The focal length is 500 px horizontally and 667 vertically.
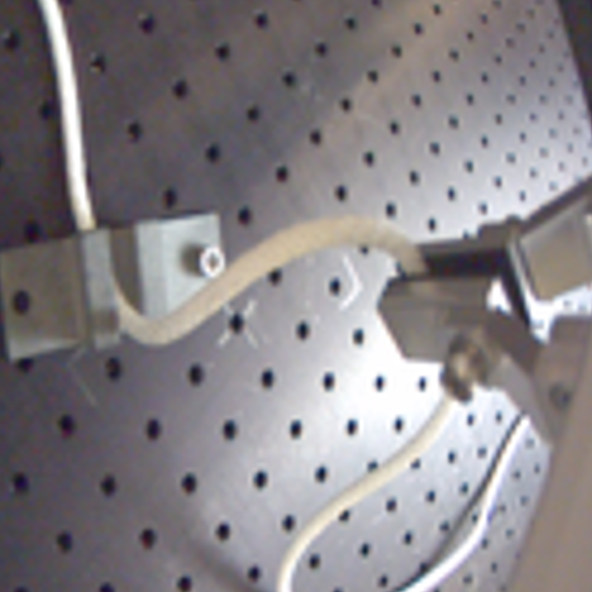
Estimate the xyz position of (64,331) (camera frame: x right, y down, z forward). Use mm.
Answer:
(-85, 10, 170)

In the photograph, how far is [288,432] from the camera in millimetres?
233

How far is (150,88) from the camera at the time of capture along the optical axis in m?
0.19

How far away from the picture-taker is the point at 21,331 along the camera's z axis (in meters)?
0.16

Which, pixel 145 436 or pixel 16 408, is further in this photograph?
pixel 145 436

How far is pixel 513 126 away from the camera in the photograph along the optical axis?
0.34 metres

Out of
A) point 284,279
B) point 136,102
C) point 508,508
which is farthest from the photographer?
point 508,508

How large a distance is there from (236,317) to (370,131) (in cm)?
10.3

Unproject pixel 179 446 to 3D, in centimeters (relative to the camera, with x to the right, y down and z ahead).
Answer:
(-4.9, 4.7, 20.1)

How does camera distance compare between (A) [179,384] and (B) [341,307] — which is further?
(B) [341,307]

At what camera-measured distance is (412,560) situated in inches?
11.30

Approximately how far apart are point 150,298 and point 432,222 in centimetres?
18.6

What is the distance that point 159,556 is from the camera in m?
0.20

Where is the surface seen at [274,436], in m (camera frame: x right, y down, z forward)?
(-0.010, 0.049, 0.228)

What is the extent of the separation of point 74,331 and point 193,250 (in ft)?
0.18

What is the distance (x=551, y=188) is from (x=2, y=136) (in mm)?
397

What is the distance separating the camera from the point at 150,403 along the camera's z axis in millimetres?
194

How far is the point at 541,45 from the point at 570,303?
0.17 metres

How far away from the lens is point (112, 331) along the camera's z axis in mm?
157

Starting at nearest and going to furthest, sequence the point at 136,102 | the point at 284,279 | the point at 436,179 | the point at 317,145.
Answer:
1. the point at 136,102
2. the point at 284,279
3. the point at 317,145
4. the point at 436,179

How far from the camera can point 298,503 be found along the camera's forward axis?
0.24 metres

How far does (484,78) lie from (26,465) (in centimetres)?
32.8

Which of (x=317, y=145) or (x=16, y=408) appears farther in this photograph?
(x=317, y=145)
